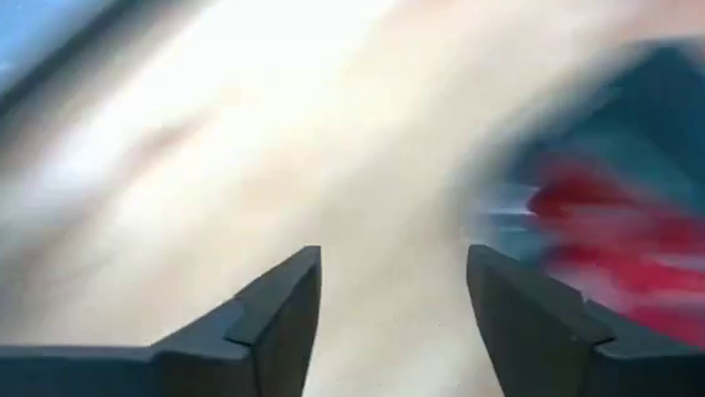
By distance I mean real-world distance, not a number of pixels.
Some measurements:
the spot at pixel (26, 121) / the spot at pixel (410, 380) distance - 0.31 meters.
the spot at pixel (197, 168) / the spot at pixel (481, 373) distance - 0.22 meters.
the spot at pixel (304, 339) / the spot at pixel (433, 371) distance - 0.18 meters.
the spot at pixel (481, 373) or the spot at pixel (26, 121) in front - The spot at pixel (481, 373).
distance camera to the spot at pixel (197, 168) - 0.27 meters.
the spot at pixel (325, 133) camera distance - 0.27 meters.
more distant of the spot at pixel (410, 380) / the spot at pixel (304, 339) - The spot at pixel (410, 380).
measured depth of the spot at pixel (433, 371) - 0.24 meters.
